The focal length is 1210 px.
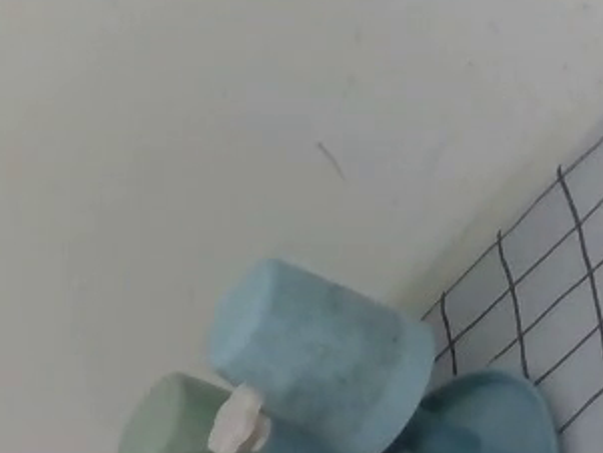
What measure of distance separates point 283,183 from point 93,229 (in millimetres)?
97

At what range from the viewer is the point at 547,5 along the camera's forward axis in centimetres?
55.2

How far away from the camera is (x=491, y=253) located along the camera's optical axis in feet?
1.963

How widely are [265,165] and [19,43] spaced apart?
5.02 inches

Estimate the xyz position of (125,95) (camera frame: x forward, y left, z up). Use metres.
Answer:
(0.560, 0.081, 0.061)

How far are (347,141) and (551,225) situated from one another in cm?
10.2

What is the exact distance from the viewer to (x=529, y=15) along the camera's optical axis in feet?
1.816

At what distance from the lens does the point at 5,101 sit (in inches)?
21.96

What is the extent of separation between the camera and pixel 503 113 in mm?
577

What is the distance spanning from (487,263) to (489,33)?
0.112 metres

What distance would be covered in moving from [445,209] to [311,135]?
0.079 metres

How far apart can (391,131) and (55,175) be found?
0.162m

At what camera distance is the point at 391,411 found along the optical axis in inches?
18.42

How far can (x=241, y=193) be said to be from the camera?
58.9 centimetres

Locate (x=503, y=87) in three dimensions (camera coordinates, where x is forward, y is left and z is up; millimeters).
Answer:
(570, -93, 64)

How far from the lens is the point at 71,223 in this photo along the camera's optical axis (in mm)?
593

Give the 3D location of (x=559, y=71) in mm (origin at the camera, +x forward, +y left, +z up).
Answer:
(568, -117, 70)

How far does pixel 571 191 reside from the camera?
22.33 inches
